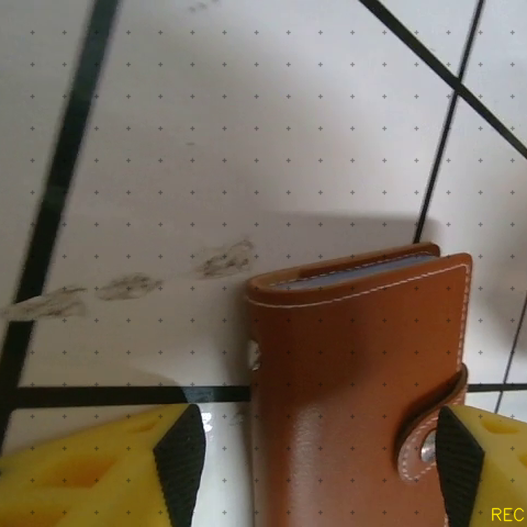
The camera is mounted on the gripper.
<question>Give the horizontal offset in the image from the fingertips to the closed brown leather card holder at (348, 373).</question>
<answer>right by 7 millimetres</answer>
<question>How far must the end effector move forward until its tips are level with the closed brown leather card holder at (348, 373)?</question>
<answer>10 millimetres</answer>
